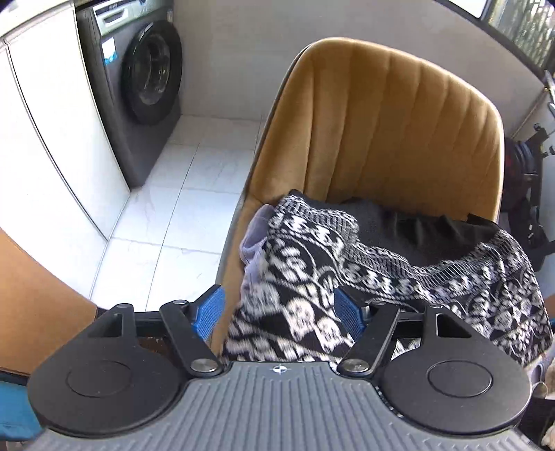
deeper of the spot at [63, 279] and the mustard chair seen at [399, 132]: the spot at [63, 279]
the spot at [187, 260] depth from viewpoint: 89 centimetres
the mustard chair seen at [399, 132] / the spot at [415, 153] distance: 5 centimetres
the spot at [415, 153] depth: 36 centimetres
distance from camera to the spot at [363, 64]: 29 centimetres
measured depth of the spot at [208, 183]: 108 centimetres
farther from viewpoint the spot at [455, 51] vs the spot at [475, 335]: the spot at [455, 51]
